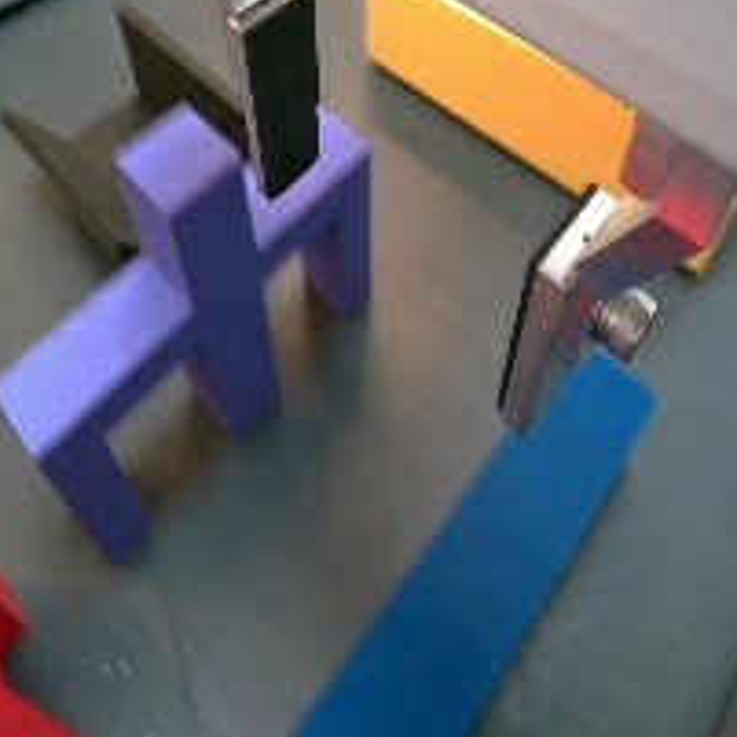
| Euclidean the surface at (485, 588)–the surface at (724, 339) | 17.5 centimeters |
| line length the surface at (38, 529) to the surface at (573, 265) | 22.8 centimeters |
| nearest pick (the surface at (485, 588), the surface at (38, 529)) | the surface at (485, 588) |
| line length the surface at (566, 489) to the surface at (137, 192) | 16.4 centimeters |
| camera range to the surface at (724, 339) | 27.7 centimeters |
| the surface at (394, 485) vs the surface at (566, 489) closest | the surface at (566, 489) |
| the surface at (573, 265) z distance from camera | 10.8 centimeters |
